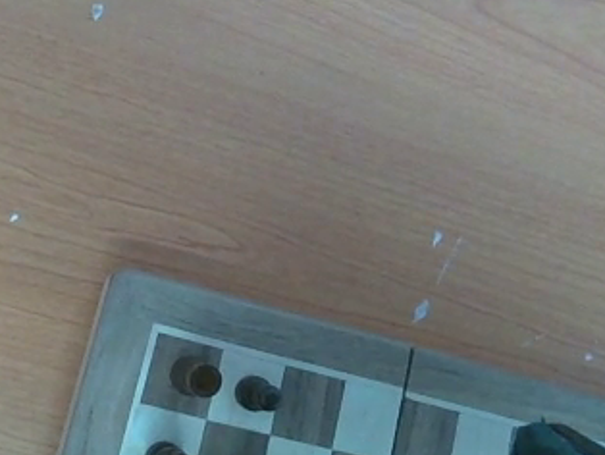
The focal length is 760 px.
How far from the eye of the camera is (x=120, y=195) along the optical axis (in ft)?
1.131

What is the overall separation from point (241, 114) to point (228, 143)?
0.017m

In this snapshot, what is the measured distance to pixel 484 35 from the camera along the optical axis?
0.428 metres

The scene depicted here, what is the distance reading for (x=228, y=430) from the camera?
12.86 inches

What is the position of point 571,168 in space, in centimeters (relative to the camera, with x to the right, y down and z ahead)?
(14.6, -3.3, 43.8)

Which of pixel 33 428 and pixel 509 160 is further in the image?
pixel 509 160

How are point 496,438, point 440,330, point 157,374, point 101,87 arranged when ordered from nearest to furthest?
1. point 157,374
2. point 101,87
3. point 496,438
4. point 440,330

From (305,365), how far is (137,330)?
0.253 feet

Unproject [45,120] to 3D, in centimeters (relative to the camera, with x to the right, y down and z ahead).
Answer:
(-11.9, -4.9, 33.5)

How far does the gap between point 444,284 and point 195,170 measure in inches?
5.55

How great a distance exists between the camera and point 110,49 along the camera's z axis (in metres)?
0.350

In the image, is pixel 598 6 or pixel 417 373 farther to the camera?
pixel 598 6

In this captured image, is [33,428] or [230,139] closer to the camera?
[33,428]

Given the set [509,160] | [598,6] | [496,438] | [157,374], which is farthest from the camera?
[598,6]

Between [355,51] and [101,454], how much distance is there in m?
0.234

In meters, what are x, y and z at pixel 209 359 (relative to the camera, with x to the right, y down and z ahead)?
(-0.041, 0.057, 0.327)

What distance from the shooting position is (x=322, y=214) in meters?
0.381

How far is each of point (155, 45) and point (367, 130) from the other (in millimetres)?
117

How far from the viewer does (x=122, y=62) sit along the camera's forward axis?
352mm

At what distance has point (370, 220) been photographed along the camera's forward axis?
390 mm

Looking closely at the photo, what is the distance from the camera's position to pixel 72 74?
34.2 cm

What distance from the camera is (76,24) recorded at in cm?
34.5

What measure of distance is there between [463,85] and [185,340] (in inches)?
8.16
